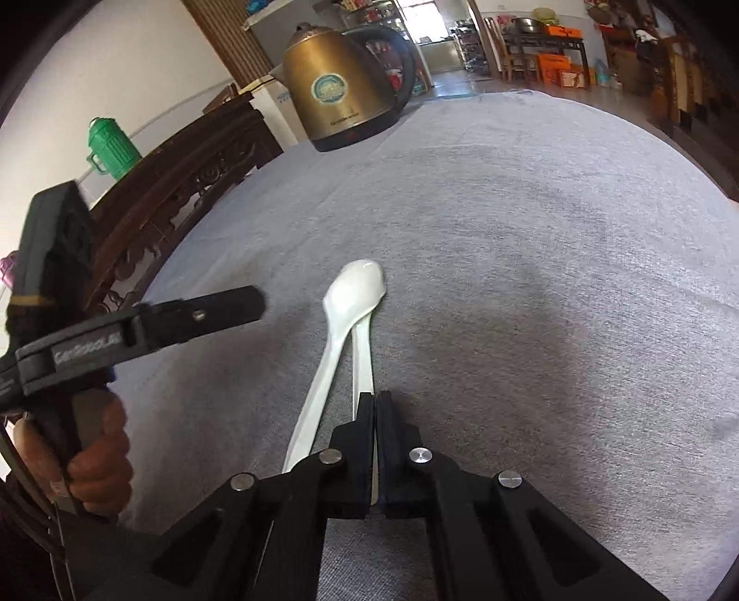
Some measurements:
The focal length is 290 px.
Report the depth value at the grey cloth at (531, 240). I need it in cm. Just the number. 14.2
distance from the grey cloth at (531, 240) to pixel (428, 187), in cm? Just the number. 10.3
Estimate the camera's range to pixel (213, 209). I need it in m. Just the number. 0.464
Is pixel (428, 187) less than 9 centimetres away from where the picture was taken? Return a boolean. False
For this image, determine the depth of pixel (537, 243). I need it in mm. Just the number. 140
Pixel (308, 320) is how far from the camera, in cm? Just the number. 17.1
